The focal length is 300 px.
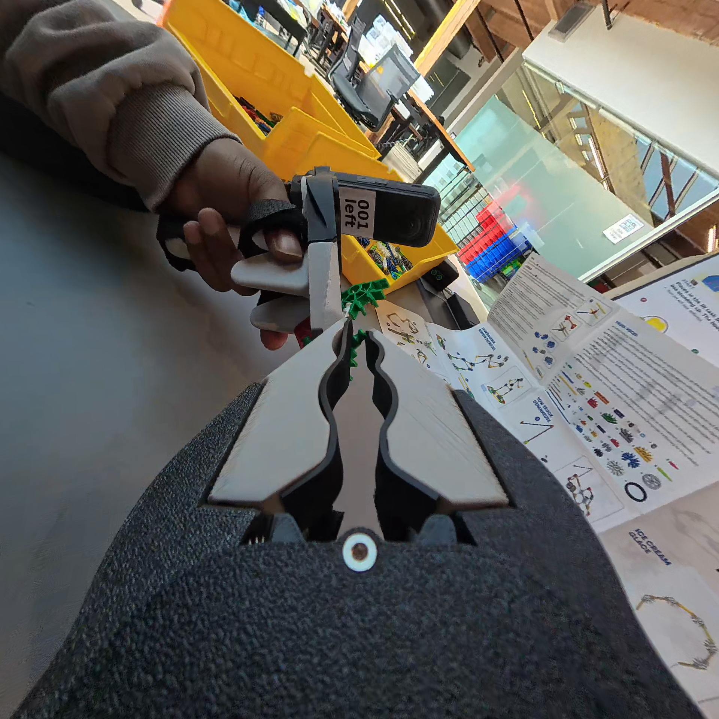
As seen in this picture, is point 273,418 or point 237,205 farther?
point 237,205

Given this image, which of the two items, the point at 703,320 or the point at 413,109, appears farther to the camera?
the point at 413,109

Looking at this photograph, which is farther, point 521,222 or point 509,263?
point 509,263

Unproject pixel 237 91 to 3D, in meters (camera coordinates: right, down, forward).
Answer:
(-0.207, -0.453, 0.510)

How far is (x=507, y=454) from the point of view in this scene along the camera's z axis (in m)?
0.07

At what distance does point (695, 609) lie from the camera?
0.27m

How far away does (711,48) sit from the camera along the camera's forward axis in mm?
3103

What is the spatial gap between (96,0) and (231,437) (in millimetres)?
294

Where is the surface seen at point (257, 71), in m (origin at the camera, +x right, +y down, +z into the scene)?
(-0.172, -0.487, 0.510)

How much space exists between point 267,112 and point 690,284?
733 mm

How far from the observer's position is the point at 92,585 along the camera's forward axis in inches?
5.07

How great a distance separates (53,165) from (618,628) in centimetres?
36.5

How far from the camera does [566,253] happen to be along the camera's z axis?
376.1cm

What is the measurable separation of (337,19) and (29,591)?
6393 mm

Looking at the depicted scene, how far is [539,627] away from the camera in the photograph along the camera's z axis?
44 millimetres

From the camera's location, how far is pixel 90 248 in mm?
210

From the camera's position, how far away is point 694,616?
27.0cm

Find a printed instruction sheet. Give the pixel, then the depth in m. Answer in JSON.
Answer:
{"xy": [583, 389], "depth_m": 0.387}
